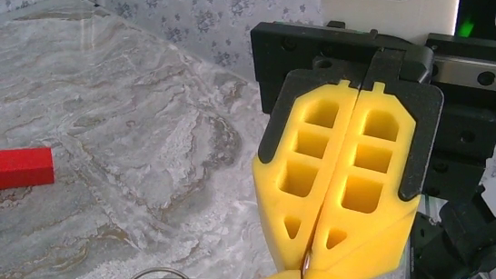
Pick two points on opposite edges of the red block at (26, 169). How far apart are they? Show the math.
Real span ≈ 4.1 cm
Endpoints: (24, 148), (28, 186)
Span in pixels = √((28 - 24)² + (186 - 148)²) = 38 px
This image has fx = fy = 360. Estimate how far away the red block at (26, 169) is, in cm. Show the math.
Distance = focal length × real span / span in pixels = 360 × 4.1 / 38 = 38.8 cm
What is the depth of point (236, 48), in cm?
73.9
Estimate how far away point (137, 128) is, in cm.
49.7
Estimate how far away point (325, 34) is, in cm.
13.2
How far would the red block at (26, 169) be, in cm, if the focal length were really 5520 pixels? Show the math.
Distance = focal length × real span / span in pixels = 5520 × 4.1 / 38 = 595.6 cm
